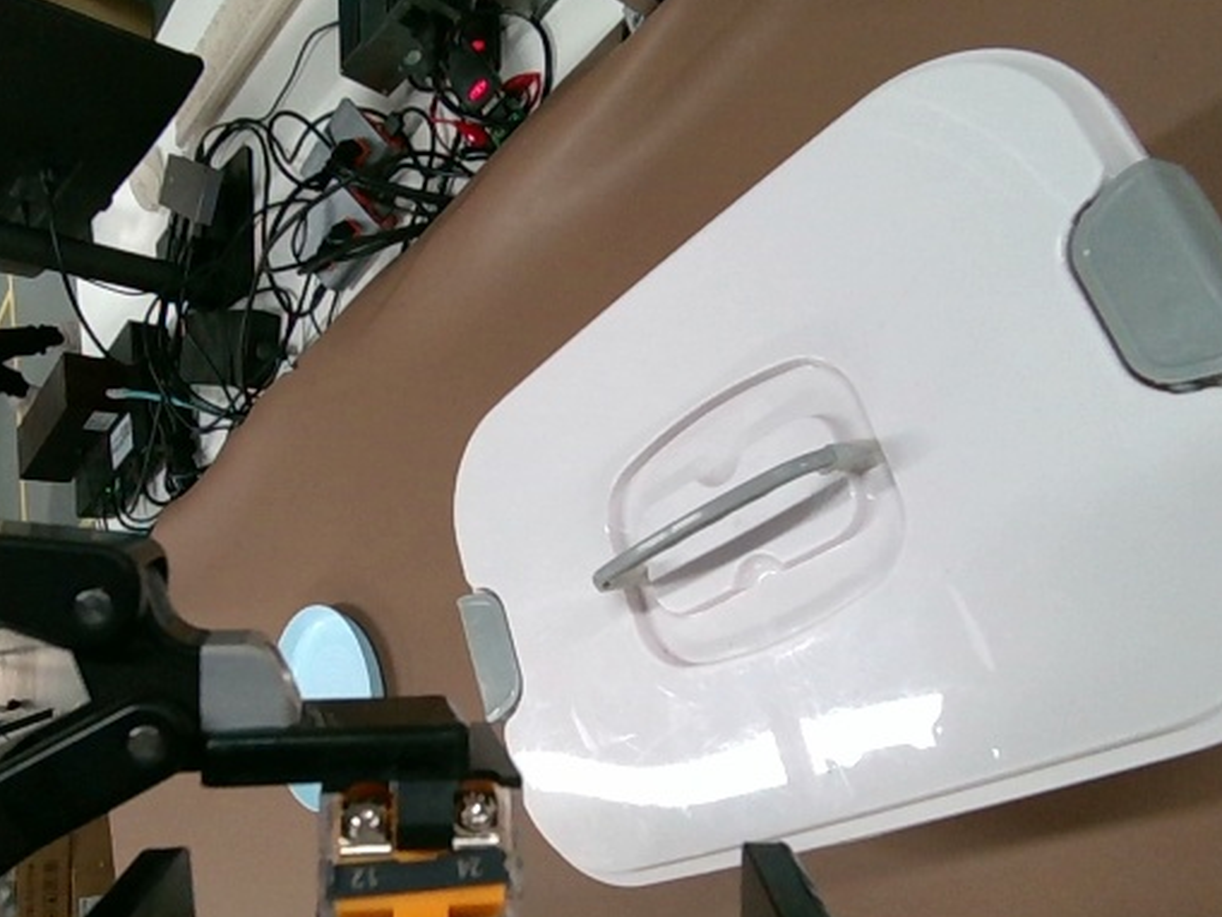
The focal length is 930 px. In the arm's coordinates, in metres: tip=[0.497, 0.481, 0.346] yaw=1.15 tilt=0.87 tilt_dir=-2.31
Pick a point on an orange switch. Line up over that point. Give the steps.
Orange switch: pixel (416, 903)
Where the gripper would land: (467, 862)
Gap right in the image ≈ 0.013 m (measured in the arm's xy plane; from this camera angle, the point appears left of the landing spot)
Gap up in the image ≈ -0.001 m
Image right, in the arm's axes = (cos(yaw), sin(yaw)) = (cos(1.15), sin(1.15)) = (0.408, 0.913)
Image up, in the arm's axes = (-sin(yaw), cos(yaw)) = (-0.913, 0.408)
Move = gap right · image right + gap up · image up = 0.013 · (0.408, 0.913) + (-0.001) · (-0.913, 0.408) = (0.006, 0.011) m
Target = tip + move = (0.497, 0.481) + (0.006, 0.011) = (0.503, 0.492) m
Length of the move = √(0.006² + 0.011²) = 0.013 m
Lined up before moving (within 0.02 m)? 0.013 < 0.02, so yes
